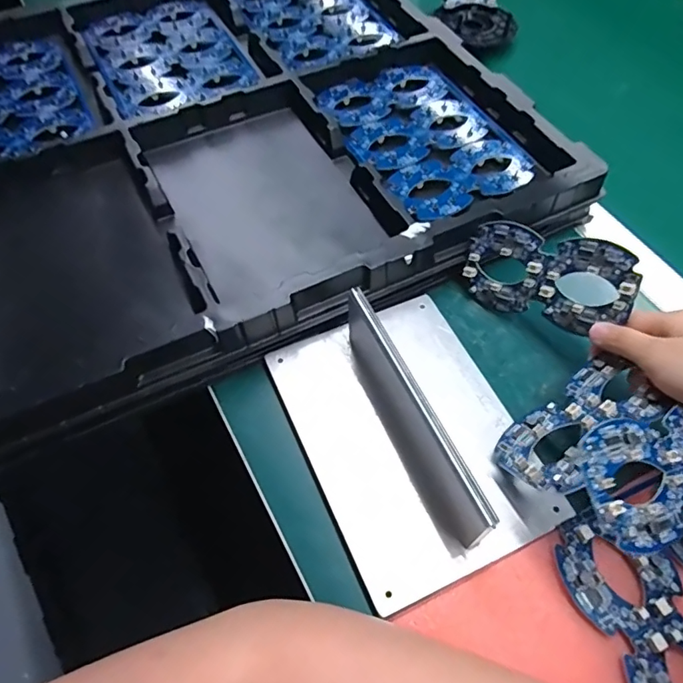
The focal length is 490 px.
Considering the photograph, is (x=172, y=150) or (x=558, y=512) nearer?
(x=558, y=512)

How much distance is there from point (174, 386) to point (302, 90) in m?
0.314

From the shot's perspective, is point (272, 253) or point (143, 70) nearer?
point (272, 253)

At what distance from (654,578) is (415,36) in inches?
21.37

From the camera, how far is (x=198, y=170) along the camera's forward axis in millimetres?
492

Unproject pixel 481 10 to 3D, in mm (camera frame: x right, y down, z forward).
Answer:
(170, -392, 641)

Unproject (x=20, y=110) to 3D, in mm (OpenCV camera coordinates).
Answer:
(-309, -218, 521)

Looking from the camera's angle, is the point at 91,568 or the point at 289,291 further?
the point at 91,568

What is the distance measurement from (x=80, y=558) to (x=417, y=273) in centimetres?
54.3

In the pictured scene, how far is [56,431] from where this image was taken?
1.088 ft

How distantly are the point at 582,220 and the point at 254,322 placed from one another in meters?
0.313

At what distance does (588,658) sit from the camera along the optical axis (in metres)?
0.250

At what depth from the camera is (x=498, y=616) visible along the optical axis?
0.264 meters

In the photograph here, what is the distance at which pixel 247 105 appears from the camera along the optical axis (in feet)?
1.665

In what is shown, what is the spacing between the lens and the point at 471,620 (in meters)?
0.262

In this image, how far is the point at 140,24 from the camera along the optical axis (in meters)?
0.600

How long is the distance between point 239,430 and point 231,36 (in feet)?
1.511

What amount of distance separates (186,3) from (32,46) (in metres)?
0.172

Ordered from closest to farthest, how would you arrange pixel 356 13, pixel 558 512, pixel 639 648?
1. pixel 639 648
2. pixel 558 512
3. pixel 356 13

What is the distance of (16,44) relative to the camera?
577 millimetres

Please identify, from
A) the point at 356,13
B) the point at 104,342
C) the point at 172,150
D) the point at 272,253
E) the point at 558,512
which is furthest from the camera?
the point at 356,13

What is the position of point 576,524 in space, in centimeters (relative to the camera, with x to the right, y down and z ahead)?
(14.6, 11.4, 28.8)

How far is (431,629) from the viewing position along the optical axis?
0.860 ft
